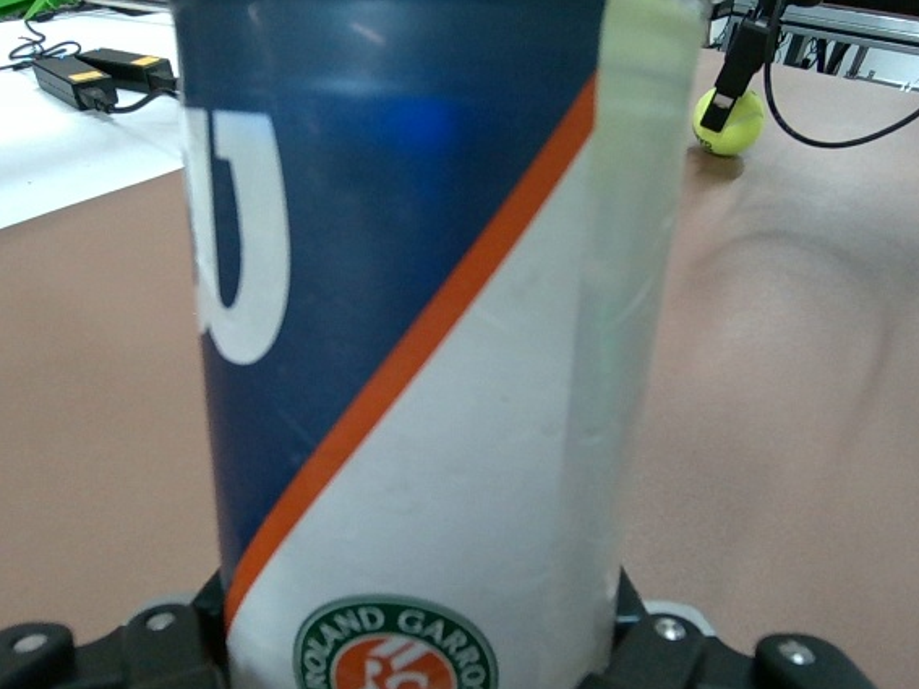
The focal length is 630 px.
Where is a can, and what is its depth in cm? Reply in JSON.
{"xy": [433, 140], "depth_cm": 6.7}
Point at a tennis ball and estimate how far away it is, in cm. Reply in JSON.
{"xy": [743, 127], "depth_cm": 59.7}
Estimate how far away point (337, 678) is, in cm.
9.0
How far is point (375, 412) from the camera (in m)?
0.077
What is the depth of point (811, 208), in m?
0.555
